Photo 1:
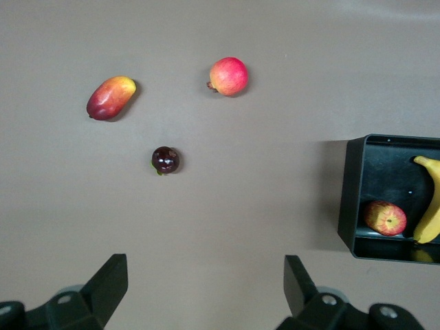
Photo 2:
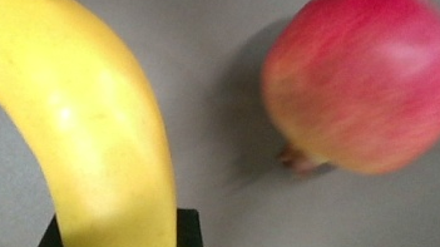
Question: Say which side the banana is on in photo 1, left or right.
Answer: right

